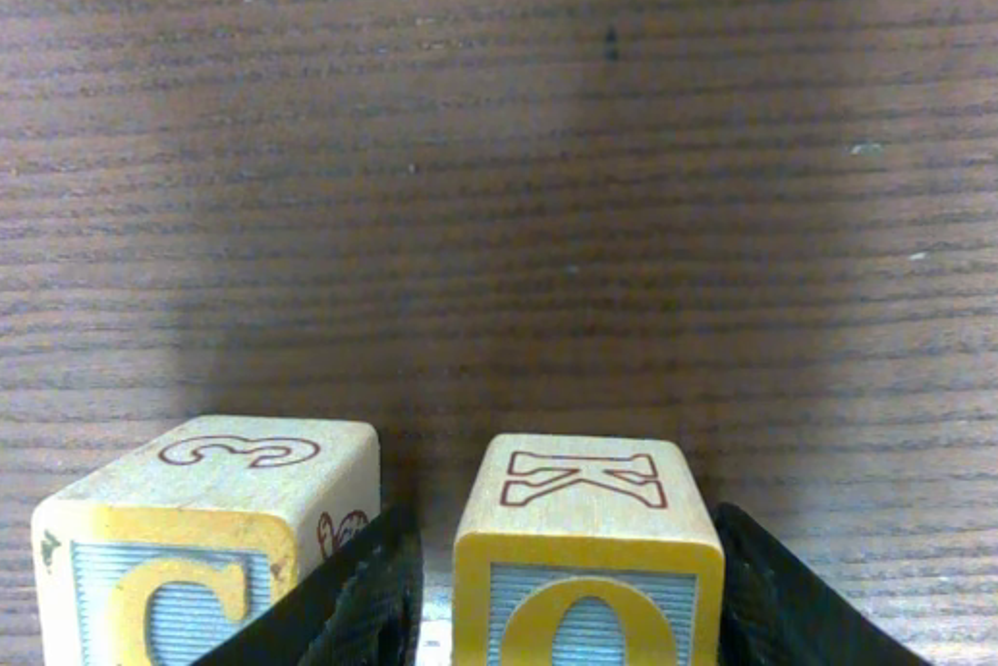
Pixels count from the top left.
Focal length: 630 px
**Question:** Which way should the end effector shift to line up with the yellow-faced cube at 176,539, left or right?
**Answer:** left

